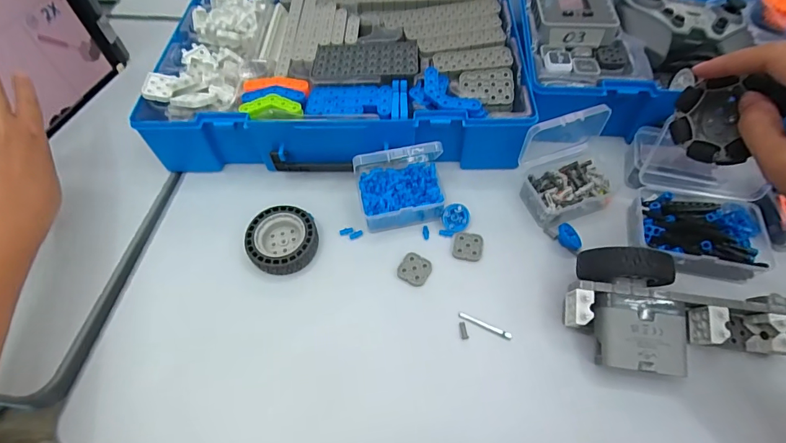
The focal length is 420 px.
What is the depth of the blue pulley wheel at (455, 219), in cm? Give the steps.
Endpoints: (452, 203), (452, 235)
True size ~ 2.9 cm
Apparent size = 235 - 203 = 32 px
Depth = focal length * true size / apparent size = 420 * 2.9 / 32 = 38.1 cm
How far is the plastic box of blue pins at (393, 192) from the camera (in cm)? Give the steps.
Endpoints: (352, 167), (442, 151)
True size ~ 8.0 cm
Apparent size = sqrt((442 - 352)**2 + (167 - 151)**2) = 91 px
Depth = focal length * true size / apparent size = 420 * 8.0 / 91 = 36.9 cm
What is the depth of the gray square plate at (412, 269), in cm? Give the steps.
Endpoints: (401, 261), (428, 278)
True size ~ 2.7 cm
Apparent size = sqrt((428 - 401)**2 + (278 - 261)**2) = 32 px
Depth = focal length * true size / apparent size = 420 * 2.7 / 32 = 35.4 cm
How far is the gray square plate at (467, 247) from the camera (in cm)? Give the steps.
Endpoints: (452, 247), (483, 247)
True size ~ 2.7 cm
Apparent size = 483 - 452 = 31 px
Depth = focal length * true size / apparent size = 420 * 2.7 / 31 = 36.6 cm
